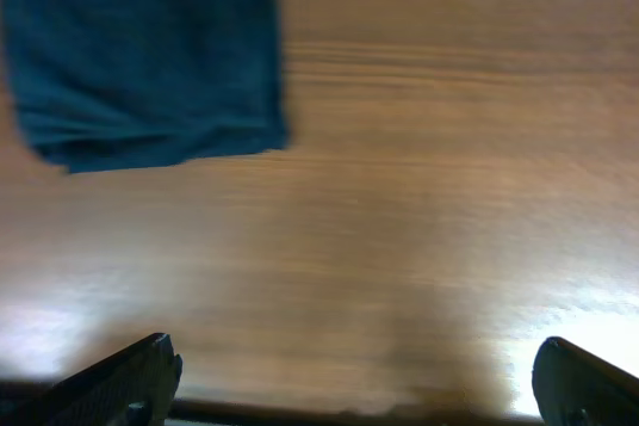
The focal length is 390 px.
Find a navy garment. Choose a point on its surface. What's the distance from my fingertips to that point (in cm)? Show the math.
Where the fingertips would meet: pixel (353, 355), depth ~ 9.5 cm
Navy garment: pixel (147, 75), depth ~ 34.7 cm
Forward = object depth - fingertip depth = 34.7 - 9.5 = 25.2 cm
Right of the fingertips ~ -18.7 cm
Down from the fingertips ~ -15.9 cm
Total distance = sqrt(forward**2 + right**2 + down**2) = sqrt(25.2**2 + (-18.7)**2 + (-15.9)**2) = 35.2 cm
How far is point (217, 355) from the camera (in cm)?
39.0
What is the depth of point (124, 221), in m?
0.39
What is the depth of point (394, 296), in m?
0.36
